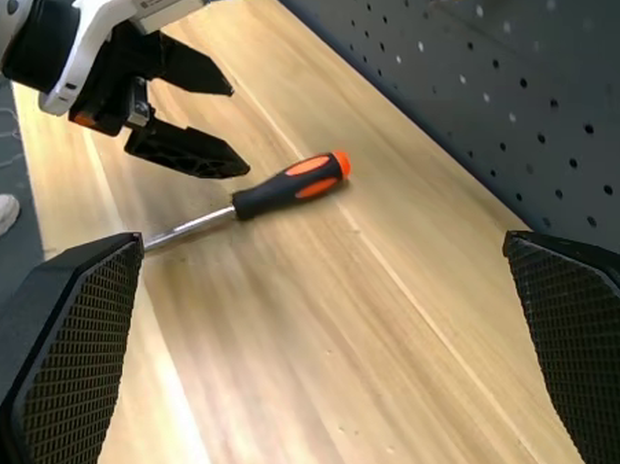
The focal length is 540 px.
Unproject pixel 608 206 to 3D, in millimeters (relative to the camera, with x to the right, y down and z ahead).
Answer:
(166, -15, 311)

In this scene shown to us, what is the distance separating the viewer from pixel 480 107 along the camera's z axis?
37.6 cm

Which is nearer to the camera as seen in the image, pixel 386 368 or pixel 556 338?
pixel 556 338

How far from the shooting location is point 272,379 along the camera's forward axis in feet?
0.990

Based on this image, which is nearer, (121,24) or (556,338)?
(556,338)

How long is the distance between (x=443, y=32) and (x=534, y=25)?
0.086m

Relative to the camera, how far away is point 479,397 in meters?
0.294

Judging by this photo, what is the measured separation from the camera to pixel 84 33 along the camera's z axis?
25.2cm

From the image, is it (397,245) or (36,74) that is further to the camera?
(397,245)

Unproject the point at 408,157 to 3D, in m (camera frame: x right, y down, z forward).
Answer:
(0.075, -0.057, 0.415)

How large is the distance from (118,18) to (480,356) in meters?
0.261

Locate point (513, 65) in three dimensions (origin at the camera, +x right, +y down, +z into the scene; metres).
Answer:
(0.123, -0.102, 0.331)

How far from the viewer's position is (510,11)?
0.313 metres

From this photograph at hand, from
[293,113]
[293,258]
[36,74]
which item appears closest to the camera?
[36,74]

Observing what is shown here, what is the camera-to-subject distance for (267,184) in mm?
373

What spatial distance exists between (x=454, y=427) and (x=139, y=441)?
160mm

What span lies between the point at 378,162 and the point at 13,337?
14.32 inches

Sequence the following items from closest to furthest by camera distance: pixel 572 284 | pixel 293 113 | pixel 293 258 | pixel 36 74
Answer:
pixel 572 284
pixel 36 74
pixel 293 258
pixel 293 113

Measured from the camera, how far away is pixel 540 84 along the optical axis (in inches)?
12.46

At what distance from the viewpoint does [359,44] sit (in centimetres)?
48.9

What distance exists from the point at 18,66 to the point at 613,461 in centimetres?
28.6

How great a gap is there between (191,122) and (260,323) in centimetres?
20.2

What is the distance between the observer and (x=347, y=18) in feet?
1.614
